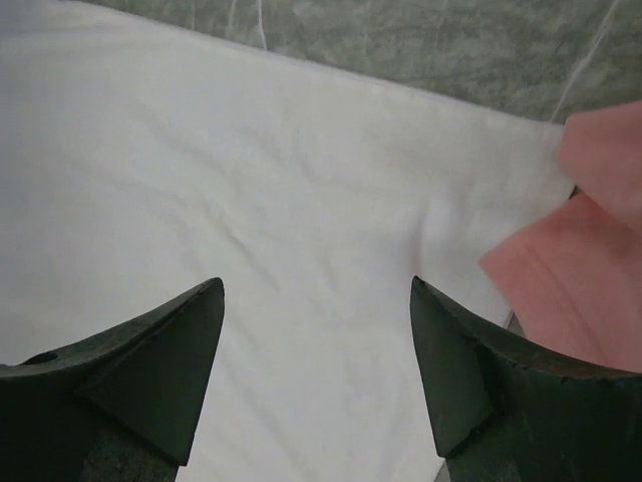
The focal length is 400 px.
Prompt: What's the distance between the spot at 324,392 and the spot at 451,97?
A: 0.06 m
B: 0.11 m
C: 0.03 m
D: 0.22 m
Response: D

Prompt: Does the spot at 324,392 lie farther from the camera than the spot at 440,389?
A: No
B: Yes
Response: B

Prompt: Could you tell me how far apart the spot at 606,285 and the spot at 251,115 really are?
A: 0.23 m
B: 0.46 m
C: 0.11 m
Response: A

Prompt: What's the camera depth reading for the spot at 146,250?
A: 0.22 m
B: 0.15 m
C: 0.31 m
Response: C

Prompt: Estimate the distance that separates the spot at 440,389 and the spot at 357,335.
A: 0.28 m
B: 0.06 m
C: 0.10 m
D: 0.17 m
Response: D

